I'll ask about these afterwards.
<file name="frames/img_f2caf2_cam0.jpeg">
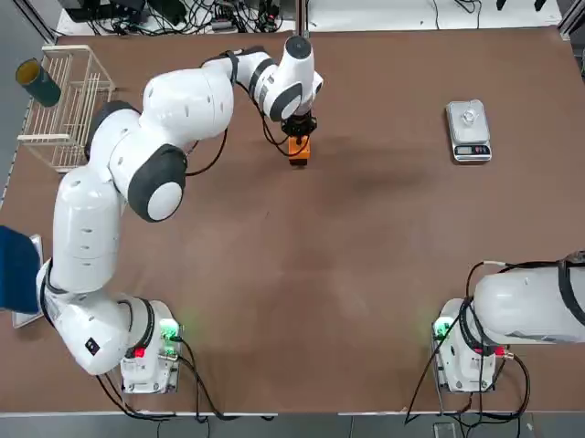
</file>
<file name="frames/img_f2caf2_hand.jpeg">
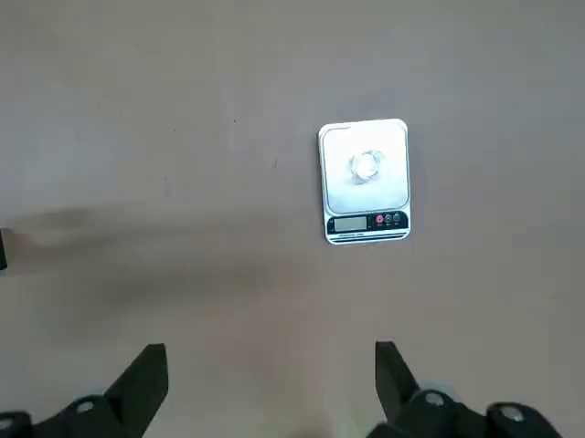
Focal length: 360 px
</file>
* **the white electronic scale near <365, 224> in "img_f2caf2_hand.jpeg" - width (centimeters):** 14.1
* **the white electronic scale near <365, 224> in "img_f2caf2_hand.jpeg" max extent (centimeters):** 20.3
